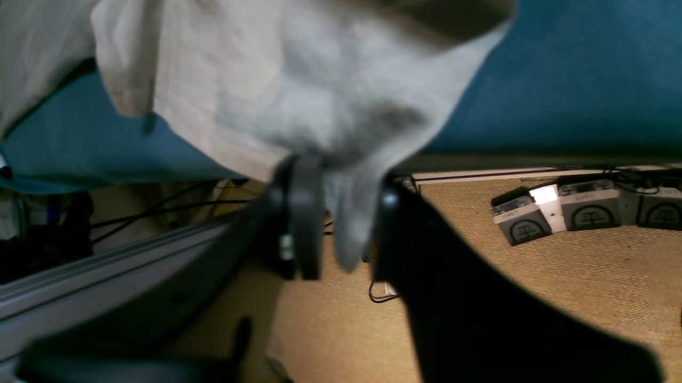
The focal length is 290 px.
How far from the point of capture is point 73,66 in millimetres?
194

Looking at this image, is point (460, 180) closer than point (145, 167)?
No

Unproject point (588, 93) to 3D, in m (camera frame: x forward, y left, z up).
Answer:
(0.064, -0.055, 0.022)

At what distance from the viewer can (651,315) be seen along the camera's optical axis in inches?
24.94

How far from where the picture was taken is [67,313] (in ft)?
0.78

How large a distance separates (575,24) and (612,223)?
2.617ft

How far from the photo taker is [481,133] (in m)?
0.08

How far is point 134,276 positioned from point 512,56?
34.0 cm

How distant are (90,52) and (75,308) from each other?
0.21 m

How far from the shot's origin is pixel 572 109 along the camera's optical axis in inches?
2.60

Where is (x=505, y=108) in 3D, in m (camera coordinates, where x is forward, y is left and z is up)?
(0.073, -0.041, 0.021)

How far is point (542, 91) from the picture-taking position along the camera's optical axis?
0.07 metres

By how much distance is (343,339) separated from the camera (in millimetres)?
1158

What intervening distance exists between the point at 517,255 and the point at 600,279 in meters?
0.17

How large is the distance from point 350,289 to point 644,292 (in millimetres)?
796

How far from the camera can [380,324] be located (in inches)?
41.15

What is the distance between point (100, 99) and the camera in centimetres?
19.2

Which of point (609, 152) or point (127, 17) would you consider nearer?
point (609, 152)

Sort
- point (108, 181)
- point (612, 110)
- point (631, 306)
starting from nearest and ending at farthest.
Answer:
point (612, 110), point (108, 181), point (631, 306)

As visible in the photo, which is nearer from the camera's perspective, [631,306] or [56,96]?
[56,96]

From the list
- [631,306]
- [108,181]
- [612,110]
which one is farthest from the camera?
[631,306]

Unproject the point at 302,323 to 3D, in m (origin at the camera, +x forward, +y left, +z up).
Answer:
(1.268, 0.169, -0.572)

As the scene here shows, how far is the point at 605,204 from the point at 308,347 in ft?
3.83
